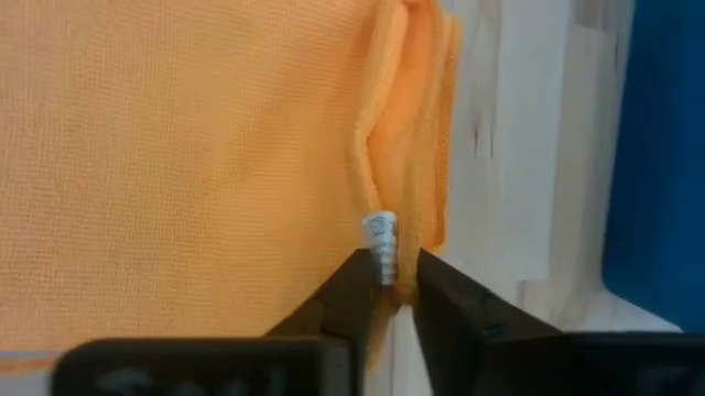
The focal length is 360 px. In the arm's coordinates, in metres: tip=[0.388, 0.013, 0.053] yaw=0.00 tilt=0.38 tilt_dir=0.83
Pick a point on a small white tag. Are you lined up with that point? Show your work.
Small white tag: pixel (382, 244)
Where the gripper would land: (387, 260)
Offset right in the image ≈ -0.003 m
Offset up in the image ≈ 0.006 m
Image right, in the arm's axes = (cos(yaw), sin(yaw)) = (cos(0.00), sin(0.00)) = (1.000, 0.000)
Image up, in the arm's axes = (-sin(yaw), cos(yaw)) = (0.000, 1.000)
Move = offset right × image right + offset up × image up = -0.003 × (1.000, 0.000) + 0.006 × (0.000, 1.000) = (-0.003, 0.006) m
Target = tip + move = (0.388, 0.013) + (-0.003, 0.006) = (0.385, 0.019) m
Length of the move = √((-0.003)² + 0.006²) = 0.007 m
Lined up (within 0.02 m)? 0.007 < 0.02, so yes
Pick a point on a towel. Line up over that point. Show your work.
Towel: pixel (199, 144)
Where the gripper would land: (387, 260)
Offset right in the image ≈ -0.060 m
Offset up in the image ≈ 0.037 m
Image right, in the arm's axes = (cos(yaw), sin(yaw)) = (cos(0.00), sin(0.00)) = (1.000, 0.000)
Image up, in the arm's axes = (-sin(yaw), cos(yaw)) = (0.000, 1.000)
Move = offset right × image right + offset up × image up = -0.060 × (1.000, 0.000) + 0.037 × (0.000, 1.000) = (-0.060, 0.037) m
Target = tip + move = (0.388, 0.013) + (-0.060, 0.037) = (0.328, 0.050) m
Length of the move = √((-0.060)² + 0.037²) = 0.070 m
Lined up before the move (within 0.02 m)? 0.070 ≥ 0.02, so no
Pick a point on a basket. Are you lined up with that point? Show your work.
Basket: pixel (661, 155)
Where the gripper would land: (387, 260)
Offset right in the image ≈ 0.174 m
Offset up in the image ≈ 0.035 m
Image right, in the arm's axes = (cos(yaw), sin(yaw)) = (cos(0.00), sin(0.00)) = (1.000, 0.000)
Image up, in the arm's axes = (-sin(yaw), cos(yaw)) = (0.000, 1.000)
Move = offset right × image right + offset up × image up = 0.174 × (1.000, 0.000) + 0.035 × (0.000, 1.000) = (0.174, 0.035) m
Target = tip + move = (0.388, 0.013) + (0.174, 0.035) = (0.562, 0.048) m
Length of the move = √(0.174² + 0.035²) = 0.177 m
Lined up (within 0.02 m)? 0.177 ≥ 0.02, so no
